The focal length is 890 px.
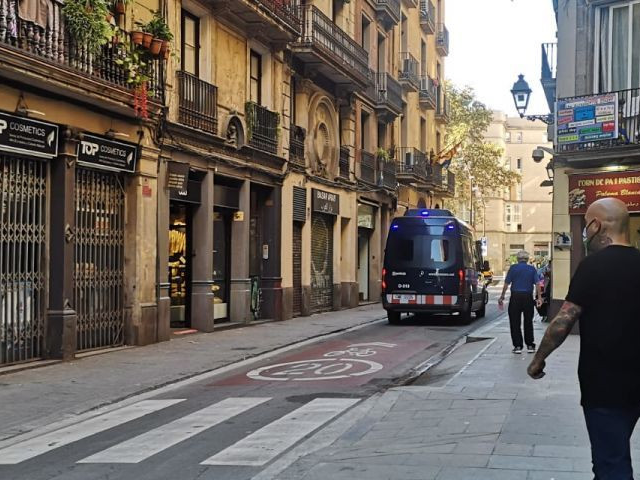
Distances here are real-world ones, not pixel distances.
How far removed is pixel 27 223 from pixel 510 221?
67005mm

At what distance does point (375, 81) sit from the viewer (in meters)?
31.4

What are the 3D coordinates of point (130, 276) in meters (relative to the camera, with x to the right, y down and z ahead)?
(-3.30, 0.64, 16.00)

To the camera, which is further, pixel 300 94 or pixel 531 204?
pixel 531 204

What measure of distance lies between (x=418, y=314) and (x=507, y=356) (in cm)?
1133

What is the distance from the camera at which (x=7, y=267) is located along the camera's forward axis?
13128 millimetres

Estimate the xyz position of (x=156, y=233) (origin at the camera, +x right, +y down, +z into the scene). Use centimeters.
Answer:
(-300, -12, 1682)

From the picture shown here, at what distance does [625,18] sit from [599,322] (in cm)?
1494

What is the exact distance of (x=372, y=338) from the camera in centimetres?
1790

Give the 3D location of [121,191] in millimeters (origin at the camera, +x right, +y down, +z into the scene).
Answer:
(-3449, -849, 15994)

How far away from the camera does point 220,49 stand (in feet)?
64.5

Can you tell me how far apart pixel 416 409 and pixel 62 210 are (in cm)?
731

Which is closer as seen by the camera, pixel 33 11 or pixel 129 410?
pixel 129 410

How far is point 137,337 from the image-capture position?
52.4 ft

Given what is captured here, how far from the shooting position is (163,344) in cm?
1641

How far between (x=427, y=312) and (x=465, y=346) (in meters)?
5.92

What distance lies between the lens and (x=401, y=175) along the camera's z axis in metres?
34.8

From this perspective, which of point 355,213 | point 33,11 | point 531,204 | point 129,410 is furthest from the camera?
point 531,204

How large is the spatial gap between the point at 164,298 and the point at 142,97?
148 inches

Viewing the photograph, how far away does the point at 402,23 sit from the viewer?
1419 inches

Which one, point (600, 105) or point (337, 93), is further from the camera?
point (337, 93)

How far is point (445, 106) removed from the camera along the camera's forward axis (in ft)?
146

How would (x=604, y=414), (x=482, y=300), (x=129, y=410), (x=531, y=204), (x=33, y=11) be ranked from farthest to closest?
(x=531, y=204) → (x=482, y=300) → (x=33, y=11) → (x=129, y=410) → (x=604, y=414)
